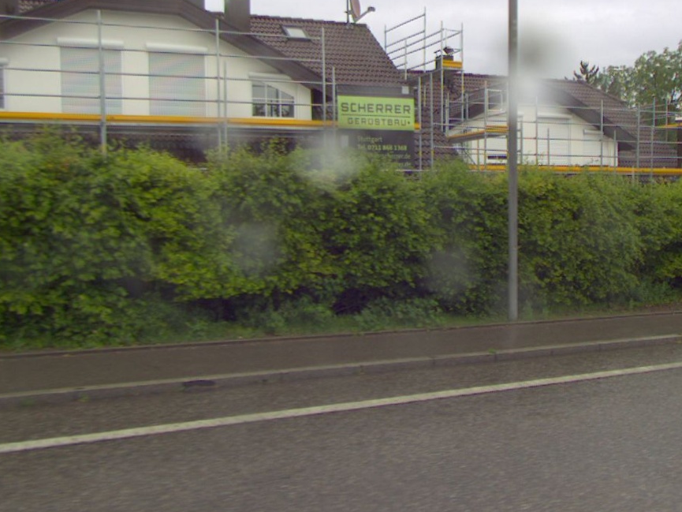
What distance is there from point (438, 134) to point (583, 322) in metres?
10.3

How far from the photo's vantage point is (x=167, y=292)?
11556 millimetres

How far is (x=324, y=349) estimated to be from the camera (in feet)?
36.5

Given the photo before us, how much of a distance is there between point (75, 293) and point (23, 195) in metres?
1.26

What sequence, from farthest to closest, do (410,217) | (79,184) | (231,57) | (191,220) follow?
(231,57), (410,217), (191,220), (79,184)

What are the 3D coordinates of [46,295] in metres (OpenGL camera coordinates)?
(-3.35, -0.43, -9.05)

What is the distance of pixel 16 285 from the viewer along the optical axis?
907 centimetres

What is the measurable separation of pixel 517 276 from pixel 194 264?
5.38 m

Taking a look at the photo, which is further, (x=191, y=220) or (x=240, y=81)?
(x=240, y=81)

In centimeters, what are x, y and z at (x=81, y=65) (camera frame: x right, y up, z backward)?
(-610, 432, -1853)

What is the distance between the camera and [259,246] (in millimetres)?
10537

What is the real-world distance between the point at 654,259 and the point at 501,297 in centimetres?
414

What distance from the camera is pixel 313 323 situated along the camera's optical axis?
10.7 meters

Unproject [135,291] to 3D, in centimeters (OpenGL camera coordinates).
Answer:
(-294, -48, -1131)

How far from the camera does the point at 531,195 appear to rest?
13.3 meters

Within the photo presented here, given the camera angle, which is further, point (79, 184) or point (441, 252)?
point (441, 252)

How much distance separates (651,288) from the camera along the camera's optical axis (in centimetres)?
1463

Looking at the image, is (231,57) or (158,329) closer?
(158,329)

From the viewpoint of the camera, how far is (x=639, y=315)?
511 inches

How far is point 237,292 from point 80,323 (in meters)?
2.15

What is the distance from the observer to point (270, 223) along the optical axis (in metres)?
10.5

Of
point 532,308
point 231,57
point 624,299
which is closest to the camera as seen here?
point 532,308

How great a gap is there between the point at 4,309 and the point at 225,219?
298cm
